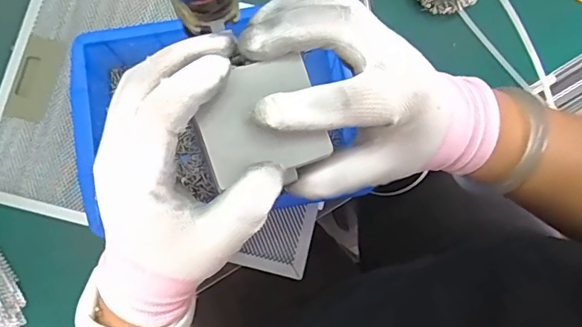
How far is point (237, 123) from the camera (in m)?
0.240
